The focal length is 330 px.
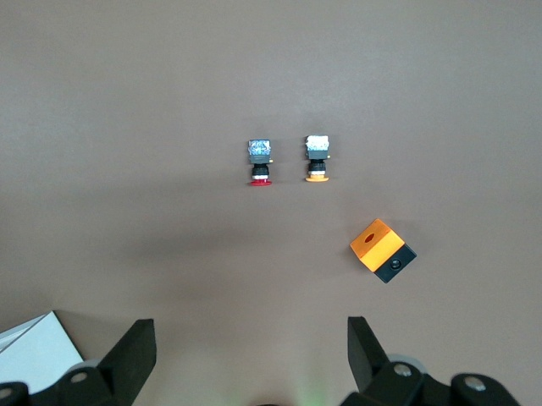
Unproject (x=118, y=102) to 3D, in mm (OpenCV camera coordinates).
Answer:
(-260, -171, 547)

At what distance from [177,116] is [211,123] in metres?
0.058

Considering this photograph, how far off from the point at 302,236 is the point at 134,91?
0.383 m

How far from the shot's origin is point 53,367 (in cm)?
57.9

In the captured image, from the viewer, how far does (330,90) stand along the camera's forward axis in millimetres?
544

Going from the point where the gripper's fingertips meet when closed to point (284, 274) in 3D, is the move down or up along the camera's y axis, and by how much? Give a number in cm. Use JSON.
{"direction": "down", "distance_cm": 7.3}

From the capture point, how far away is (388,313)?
640 millimetres

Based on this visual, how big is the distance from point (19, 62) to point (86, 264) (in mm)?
361

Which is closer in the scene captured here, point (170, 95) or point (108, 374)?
point (108, 374)

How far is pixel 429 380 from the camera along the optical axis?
0.346 feet

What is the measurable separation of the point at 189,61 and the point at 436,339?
698mm

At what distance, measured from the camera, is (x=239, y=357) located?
0.662 m

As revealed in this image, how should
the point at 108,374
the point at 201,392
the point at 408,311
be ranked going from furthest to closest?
the point at 201,392, the point at 408,311, the point at 108,374

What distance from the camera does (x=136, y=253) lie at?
0.608 m

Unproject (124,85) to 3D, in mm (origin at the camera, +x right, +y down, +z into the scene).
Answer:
(-248, -199, 541)

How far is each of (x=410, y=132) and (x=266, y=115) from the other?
24.8cm

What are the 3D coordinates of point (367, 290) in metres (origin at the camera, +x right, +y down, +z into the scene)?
(0.181, 0.166, 0.628)

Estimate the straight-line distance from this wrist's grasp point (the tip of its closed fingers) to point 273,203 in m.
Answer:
0.430

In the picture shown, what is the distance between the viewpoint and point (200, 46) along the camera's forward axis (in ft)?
1.728

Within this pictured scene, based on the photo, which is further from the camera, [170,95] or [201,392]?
[201,392]

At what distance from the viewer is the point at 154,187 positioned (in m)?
0.580

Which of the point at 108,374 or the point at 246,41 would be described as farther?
the point at 246,41

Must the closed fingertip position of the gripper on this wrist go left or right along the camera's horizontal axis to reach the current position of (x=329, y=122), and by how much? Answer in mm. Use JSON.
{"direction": "right", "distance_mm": 106}

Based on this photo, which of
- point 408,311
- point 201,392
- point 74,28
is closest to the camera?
point 74,28

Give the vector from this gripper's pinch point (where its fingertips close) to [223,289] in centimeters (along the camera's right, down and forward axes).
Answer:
(-8.3, 10.4, 46.2)

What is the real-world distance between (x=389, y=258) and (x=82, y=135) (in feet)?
1.830

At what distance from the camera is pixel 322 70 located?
53.7 cm
